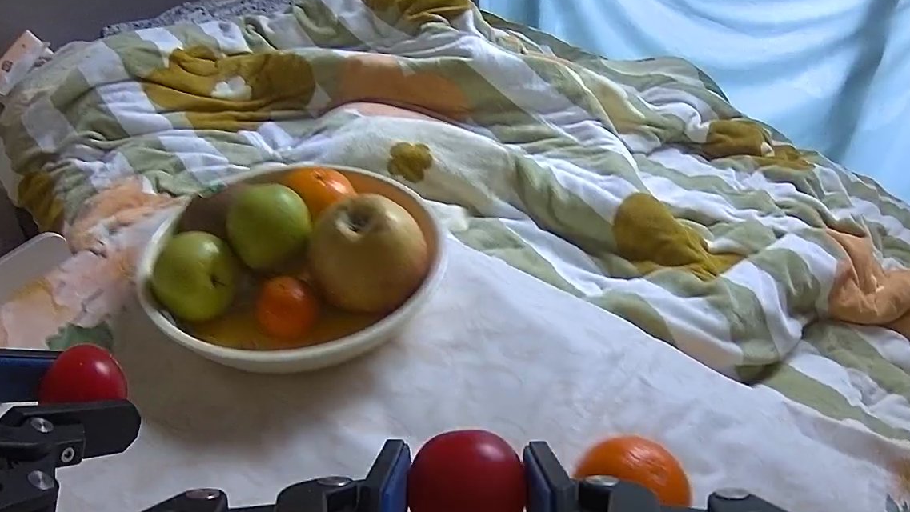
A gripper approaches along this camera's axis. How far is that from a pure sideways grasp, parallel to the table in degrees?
38°

